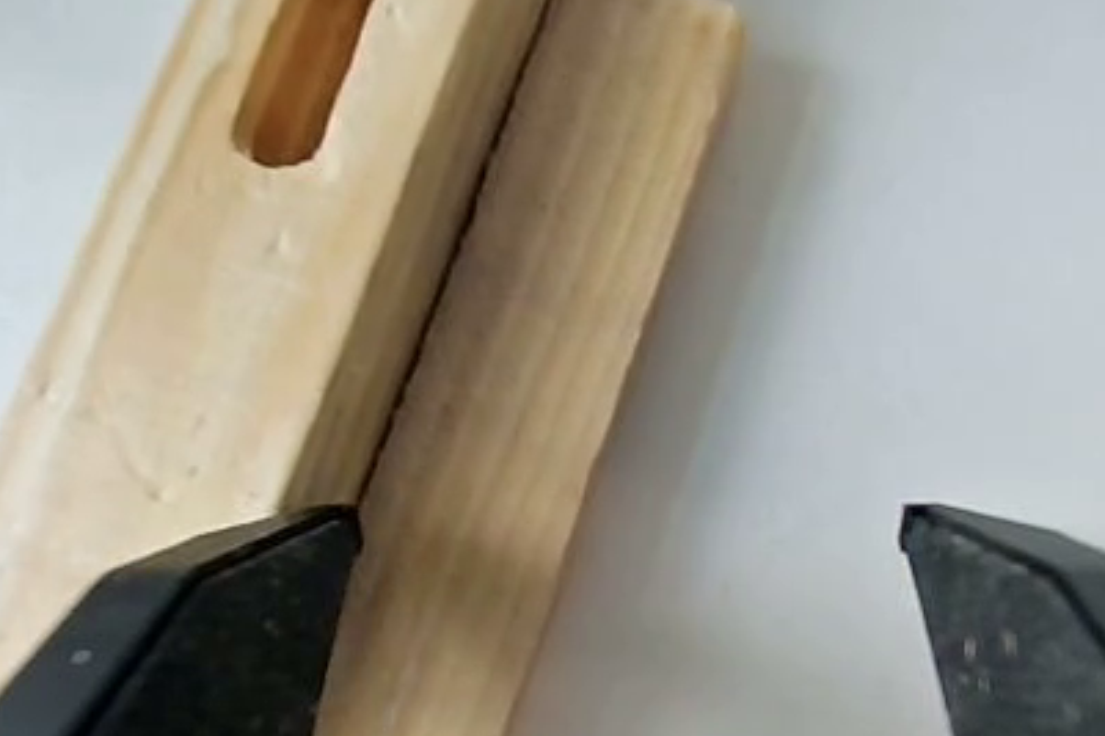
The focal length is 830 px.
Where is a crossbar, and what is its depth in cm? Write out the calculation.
Pixel: (533, 406)
Endpoints: (367, 489), (563, 556)
Size in pixels = √((563 − 367)² + (556 − 489)²) = 207 px
True size ≈ 2.7 cm
Distance = focal length × true size / size in pixels = 830 × 2.7 / 207 = 10.8 cm
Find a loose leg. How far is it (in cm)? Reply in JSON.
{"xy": [516, 354], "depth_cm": 10.9}
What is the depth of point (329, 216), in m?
0.096
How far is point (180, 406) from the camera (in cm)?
9.5
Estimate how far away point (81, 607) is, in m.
0.067
